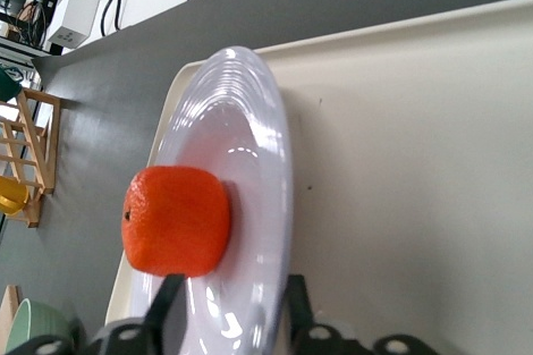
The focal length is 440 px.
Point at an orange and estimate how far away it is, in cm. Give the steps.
Position in the image: (175, 227)
Opposite edges: (124, 218), (229, 222)
Apparent size = sqrt((229 - 124)^2 + (222 - 218)^2) = 105 px
True size ≈ 5.9 cm
Depth = focal length * true size / apparent size = 440 * 5.9 / 105 = 24.7 cm
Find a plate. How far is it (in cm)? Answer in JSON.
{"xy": [228, 125], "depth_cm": 25.1}
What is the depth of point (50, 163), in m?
0.86
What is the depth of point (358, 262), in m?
0.19
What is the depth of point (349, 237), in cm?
19.3
